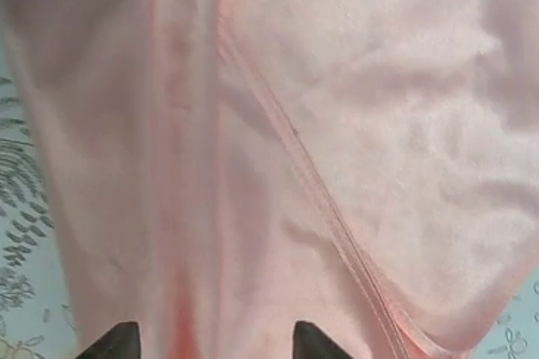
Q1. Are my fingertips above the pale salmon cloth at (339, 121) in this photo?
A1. No.

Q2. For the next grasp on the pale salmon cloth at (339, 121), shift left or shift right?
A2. Going by the photo, right.

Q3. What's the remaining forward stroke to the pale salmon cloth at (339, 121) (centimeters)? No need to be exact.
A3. 10cm along the approach axis.

